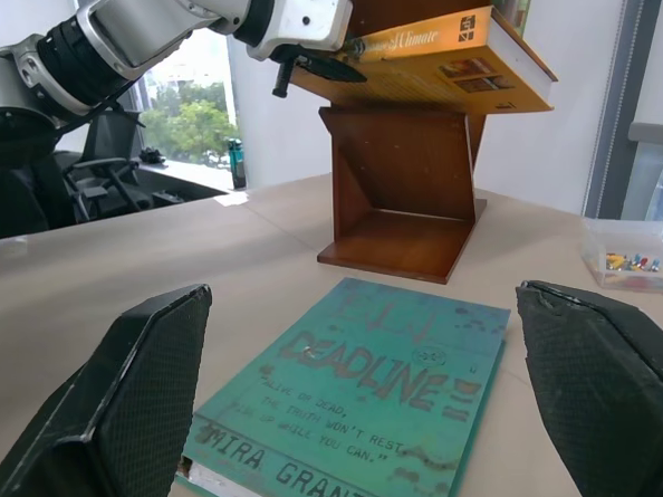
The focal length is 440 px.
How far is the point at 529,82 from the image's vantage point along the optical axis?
367 mm

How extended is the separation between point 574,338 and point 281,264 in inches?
18.96

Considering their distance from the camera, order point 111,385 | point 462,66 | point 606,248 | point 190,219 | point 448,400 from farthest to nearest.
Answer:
point 190,219 → point 606,248 → point 462,66 → point 448,400 → point 111,385

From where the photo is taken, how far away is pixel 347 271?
0.516 meters

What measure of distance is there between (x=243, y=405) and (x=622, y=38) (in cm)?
84.8

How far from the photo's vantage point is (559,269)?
19.90 inches

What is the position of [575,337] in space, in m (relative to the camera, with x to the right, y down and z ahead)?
(0.043, 0.016, 0.078)

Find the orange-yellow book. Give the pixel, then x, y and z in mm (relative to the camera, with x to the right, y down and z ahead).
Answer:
(452, 57), at (92, -145, 335)

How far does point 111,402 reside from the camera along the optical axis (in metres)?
0.060

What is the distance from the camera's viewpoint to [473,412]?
27.0cm

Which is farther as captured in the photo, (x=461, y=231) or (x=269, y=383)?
(x=461, y=231)

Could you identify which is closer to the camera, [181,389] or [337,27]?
[181,389]

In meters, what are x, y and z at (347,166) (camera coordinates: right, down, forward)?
(0.021, -0.109, 0.592)

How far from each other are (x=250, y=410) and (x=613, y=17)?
32.50 inches

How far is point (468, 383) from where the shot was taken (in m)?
0.294

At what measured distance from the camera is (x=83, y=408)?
59mm

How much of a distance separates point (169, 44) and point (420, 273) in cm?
32.7

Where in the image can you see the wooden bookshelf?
(402, 190)

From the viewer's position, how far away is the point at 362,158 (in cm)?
55.8
